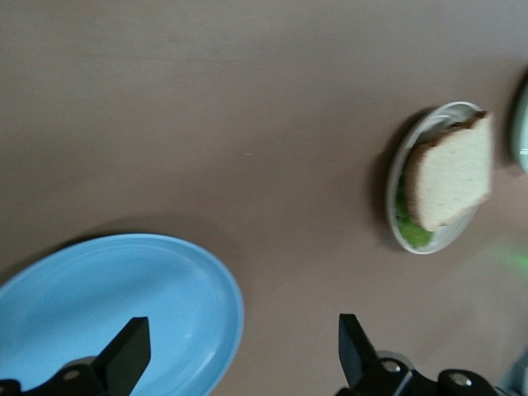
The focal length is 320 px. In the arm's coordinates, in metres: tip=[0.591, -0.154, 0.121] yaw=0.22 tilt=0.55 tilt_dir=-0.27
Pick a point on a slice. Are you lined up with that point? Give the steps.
Slice: pixel (448, 169)
Spot straight below the gripper: (186, 240)
Gap right in the image: about 0.285 m
Gap up in the image: about 0.025 m
Image right, in the arm's axes = (cos(yaw), sin(yaw)) = (cos(0.22), sin(0.22)) = (0.976, 0.218)
Image up, in the arm's axes = (-sin(yaw), cos(yaw)) = (-0.218, 0.976)
Move = gap right * image right + gap up * image up = 0.285 * (0.976, 0.218) + 0.025 * (-0.218, 0.976) = (0.273, 0.087) m
Target = tip + move = (0.591, -0.154) + (0.273, 0.087) = (0.864, -0.067) m
Distance to move = sqrt(0.273^2 + 0.087^2) = 0.287 m
Lined up (within 0.02 m)? 0.287 >= 0.02, so no
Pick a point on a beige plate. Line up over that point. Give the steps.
Beige plate: pixel (442, 115)
Spot straight below the gripper: (186, 240)
Gap right in the image: about 0.331 m
Gap up in the image: about 0.080 m
Image right, in the arm's axes = (cos(yaw), sin(yaw)) = (cos(0.22), sin(0.22)) = (0.976, 0.218)
Image up, in the arm's axes = (-sin(yaw), cos(yaw)) = (-0.218, 0.976)
Move = gap right * image right + gap up * image up = 0.331 * (0.976, 0.218) + 0.080 * (-0.218, 0.976) = (0.306, 0.150) m
Target = tip + move = (0.591, -0.154) + (0.306, 0.150) = (0.897, -0.004) m
Distance to move = sqrt(0.306^2 + 0.150^2) = 0.341 m
Lined up before the move (within 0.02 m)? 0.341 >= 0.02, so no
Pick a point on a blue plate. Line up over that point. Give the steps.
Blue plate: pixel (64, 307)
Spot straight below the gripper: (186, 240)
Gap right in the image: about -0.094 m
Gap up in the image: about -0.036 m
Image right, in the arm's axes = (cos(yaw), sin(yaw)) = (cos(0.22), sin(0.22)) = (0.976, 0.218)
Image up, in the arm's axes = (-sin(yaw), cos(yaw)) = (-0.218, 0.976)
Move = gap right * image right + gap up * image up = -0.094 * (0.976, 0.218) + (-0.036) * (-0.218, 0.976) = (-0.084, -0.056) m
Target = tip + move = (0.591, -0.154) + (-0.084, -0.056) = (0.507, -0.210) m
Distance to move = sqrt((-0.084)^2 + (-0.056)^2) = 0.101 m
Lined up before the move (within 0.02 m)? 0.101 >= 0.02, so no
